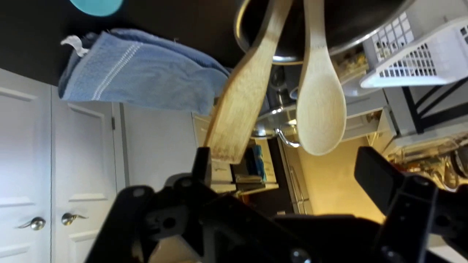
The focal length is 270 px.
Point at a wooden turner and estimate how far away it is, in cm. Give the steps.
Pixel: (242, 96)
Edge pixels: (232, 72), (267, 85)
Apparent size = sqrt((267 - 232)^2 + (85 - 72)^2) = 37 px
Physical size: about 3.4 cm
Distance = focal length * physical size / apparent size = 270 * 3.4 / 37 = 24.8 cm
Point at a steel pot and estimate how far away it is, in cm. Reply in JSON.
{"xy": [356, 17], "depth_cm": 24.4}
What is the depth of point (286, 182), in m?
3.524
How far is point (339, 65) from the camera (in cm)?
63.3
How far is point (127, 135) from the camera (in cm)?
220.8
